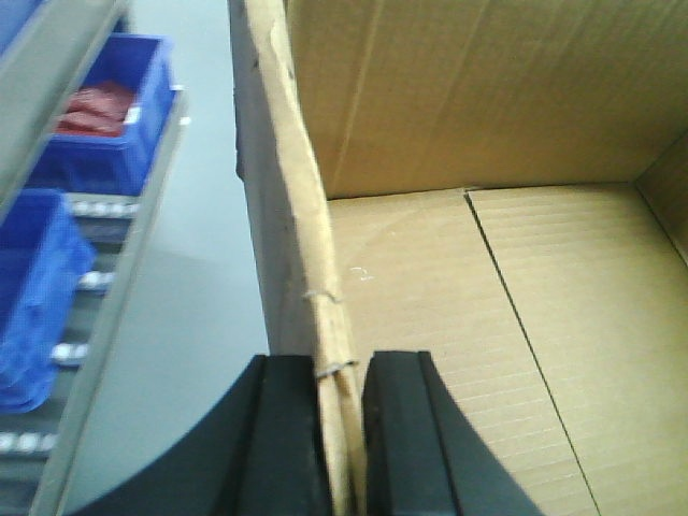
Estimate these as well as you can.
**Question:** I want to know how far point (560, 306) is from the camera. I need it in millimetres.
**Answer:** 325

**Question:** Let me know the depth of point (367, 482). I need it in millimetres.
**Answer:** 83

**Question:** If you stretched a string from point (562, 446) straight to the carton at (452, 291), how long would it be? I need it in millimetres.
**Answer:** 103

**Question:** Depth estimate for the carton at (452, 291), please. I need it in millimetres.
**Answer:** 324

**Question:** Please tell me the depth of point (421, 86) as seen from the camera. I need it in millimetres.
**Answer:** 273

